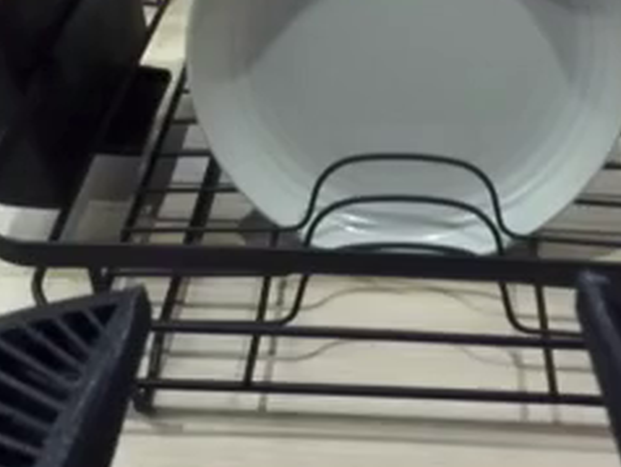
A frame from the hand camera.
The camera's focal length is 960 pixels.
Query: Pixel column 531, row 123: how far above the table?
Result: about 6.0 cm
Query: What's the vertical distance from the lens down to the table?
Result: about 28.9 cm
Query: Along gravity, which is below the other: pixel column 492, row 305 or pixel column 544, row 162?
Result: pixel column 492, row 305
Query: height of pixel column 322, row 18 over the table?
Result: about 9.8 cm
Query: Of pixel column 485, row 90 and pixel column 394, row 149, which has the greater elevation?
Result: pixel column 485, row 90
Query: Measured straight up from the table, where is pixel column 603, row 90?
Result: about 7.9 cm
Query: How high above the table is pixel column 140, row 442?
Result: about 0.0 cm
